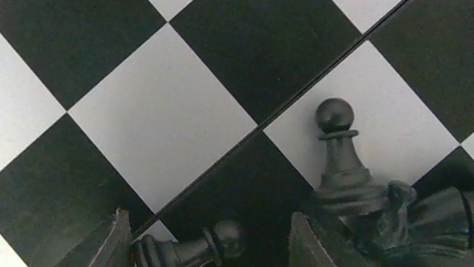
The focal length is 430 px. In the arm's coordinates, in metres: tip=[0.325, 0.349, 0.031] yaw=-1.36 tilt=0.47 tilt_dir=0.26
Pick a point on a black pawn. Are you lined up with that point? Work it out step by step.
Black pawn: pixel (167, 264)
Spot straight below the gripper: (211, 236)
Offset right in the image: about -0.010 m
Offset up in the image: about -0.005 m
Image right, in the arm's axes = (cos(yaw), sin(yaw)) = (cos(-1.36), sin(-1.36)) = (0.209, -0.978)
Image up, in the arm's axes = (-sin(yaw), cos(yaw)) = (0.978, 0.209)
Move = offset right * image right + offset up * image up = -0.010 * (0.209, -0.978) + (-0.005) * (0.978, 0.209) = (-0.007, 0.009) m
Goal = tip + move = (0.325, 0.349) + (-0.007, 0.009) = (0.318, 0.358) m
Length of the move = sqrt((-0.007)^2 + 0.009^2) = 0.011 m
Lined up (within 0.02 m)? 0.011 < 0.02, so yes
